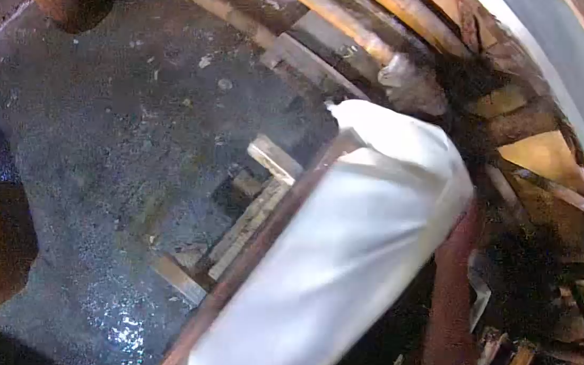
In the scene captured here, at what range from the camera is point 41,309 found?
871 mm

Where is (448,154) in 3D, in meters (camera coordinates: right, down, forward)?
(0.281, -0.054, 0.536)

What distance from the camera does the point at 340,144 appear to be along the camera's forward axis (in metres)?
0.622

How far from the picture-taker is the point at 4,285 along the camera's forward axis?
849mm

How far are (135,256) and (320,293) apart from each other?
0.793 m

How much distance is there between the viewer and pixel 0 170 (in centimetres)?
92.1

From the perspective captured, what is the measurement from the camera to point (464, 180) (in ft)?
1.747

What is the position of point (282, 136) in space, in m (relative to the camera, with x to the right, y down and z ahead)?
(-0.034, -0.176, 1.241)

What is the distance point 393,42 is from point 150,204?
1.106 meters

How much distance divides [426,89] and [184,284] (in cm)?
78.7

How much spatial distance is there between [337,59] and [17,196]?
126.8 cm

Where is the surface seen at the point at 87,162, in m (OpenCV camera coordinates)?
(-0.741, -0.087, 1.034)

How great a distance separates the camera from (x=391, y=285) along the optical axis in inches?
18.88

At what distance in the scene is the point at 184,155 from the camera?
1.133 metres

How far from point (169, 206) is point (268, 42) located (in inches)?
25.83

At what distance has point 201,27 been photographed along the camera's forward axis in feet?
3.979

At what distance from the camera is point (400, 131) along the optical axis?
600 millimetres

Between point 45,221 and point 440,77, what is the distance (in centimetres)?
138.4
